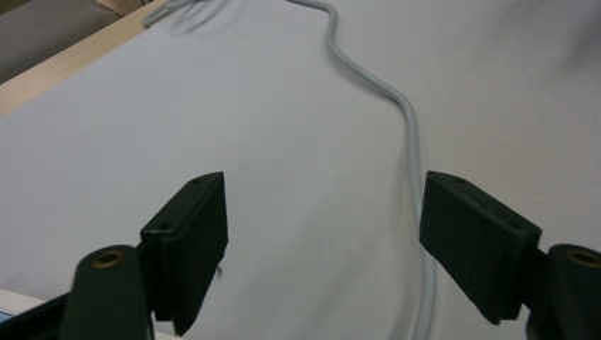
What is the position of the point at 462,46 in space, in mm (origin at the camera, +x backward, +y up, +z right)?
(-307, 125, 163)

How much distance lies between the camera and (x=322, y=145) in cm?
24.7

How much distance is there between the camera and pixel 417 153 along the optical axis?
0.765ft

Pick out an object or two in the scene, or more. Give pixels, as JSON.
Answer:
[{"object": "cable", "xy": [410, 121]}]

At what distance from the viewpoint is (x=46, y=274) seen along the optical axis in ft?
0.67

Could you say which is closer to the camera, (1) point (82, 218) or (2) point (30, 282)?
(2) point (30, 282)

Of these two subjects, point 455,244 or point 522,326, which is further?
point 522,326

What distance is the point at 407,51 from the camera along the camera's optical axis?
1.008 ft

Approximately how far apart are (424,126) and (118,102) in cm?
28.4

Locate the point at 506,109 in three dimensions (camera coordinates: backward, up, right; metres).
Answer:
(-0.254, 0.050, 0.172)

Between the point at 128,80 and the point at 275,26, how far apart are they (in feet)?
0.56

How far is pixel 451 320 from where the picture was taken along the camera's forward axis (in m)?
0.17

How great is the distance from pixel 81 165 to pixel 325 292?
0.23 metres

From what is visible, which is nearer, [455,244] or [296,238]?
[455,244]

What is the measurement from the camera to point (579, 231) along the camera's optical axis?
7.58 inches

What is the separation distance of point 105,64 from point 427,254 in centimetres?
36.6

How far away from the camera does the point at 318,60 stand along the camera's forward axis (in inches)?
12.19

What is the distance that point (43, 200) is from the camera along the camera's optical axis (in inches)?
9.41
